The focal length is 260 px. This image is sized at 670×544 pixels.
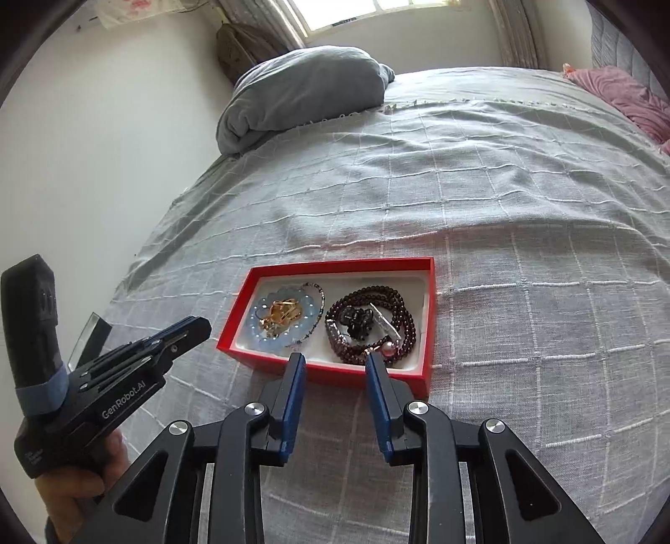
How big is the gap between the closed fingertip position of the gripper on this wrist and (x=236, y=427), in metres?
0.071

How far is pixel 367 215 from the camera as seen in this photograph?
322mm

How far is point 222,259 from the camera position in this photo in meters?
0.403

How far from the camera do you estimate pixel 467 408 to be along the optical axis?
6.27 inches

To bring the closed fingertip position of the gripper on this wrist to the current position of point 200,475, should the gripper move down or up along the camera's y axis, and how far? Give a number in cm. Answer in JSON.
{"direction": "down", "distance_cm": 1.8}

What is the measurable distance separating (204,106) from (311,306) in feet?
6.772

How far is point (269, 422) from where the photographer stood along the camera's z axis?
0.071m

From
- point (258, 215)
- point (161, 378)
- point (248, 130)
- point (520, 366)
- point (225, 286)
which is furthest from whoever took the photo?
point (248, 130)

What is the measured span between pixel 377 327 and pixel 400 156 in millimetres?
315

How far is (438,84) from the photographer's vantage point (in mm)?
626

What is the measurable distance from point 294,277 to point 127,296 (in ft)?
1.941

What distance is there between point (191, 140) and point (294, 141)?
1.301m

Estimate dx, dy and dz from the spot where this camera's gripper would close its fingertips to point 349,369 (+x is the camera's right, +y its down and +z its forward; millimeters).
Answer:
(7, 11, 29)

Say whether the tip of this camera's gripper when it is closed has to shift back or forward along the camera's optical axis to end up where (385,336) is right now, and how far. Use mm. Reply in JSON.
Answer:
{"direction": "forward", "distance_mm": 52}

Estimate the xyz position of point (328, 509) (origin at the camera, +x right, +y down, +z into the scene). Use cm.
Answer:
(-0.7, 17.0, 15.2)

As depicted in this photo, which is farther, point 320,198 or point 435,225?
point 320,198

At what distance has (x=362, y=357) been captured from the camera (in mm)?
177

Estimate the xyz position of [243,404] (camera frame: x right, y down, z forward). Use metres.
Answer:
(-0.094, 0.111, 0.234)

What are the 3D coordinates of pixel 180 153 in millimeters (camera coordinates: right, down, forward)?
(-1025, -926, 1280)

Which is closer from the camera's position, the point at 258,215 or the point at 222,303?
the point at 222,303

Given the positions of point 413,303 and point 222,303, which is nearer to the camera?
point 413,303

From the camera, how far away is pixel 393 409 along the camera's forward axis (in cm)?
7.8

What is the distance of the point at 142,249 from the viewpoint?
63.7cm

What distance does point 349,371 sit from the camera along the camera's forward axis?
15.8 cm

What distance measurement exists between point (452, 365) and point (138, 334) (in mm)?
529

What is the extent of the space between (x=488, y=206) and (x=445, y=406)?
22.6 cm

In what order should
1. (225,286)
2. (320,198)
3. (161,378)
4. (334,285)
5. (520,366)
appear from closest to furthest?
(161,378)
(520,366)
(334,285)
(225,286)
(320,198)
